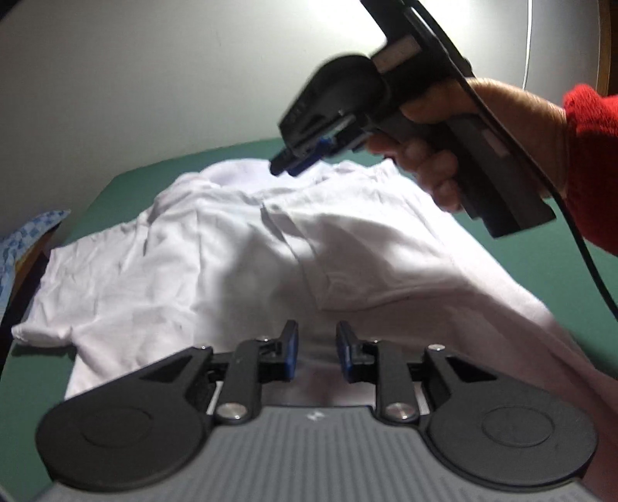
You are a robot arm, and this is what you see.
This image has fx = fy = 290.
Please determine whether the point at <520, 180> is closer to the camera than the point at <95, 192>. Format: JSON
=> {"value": true}
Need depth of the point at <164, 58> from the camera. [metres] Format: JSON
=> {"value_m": 0.401}
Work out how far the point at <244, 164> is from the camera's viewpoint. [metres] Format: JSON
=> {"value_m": 0.388}
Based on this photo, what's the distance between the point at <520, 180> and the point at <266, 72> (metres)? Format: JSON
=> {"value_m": 0.523}
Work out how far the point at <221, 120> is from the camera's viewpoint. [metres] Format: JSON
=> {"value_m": 0.518}
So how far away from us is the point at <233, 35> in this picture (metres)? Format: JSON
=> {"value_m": 0.415}
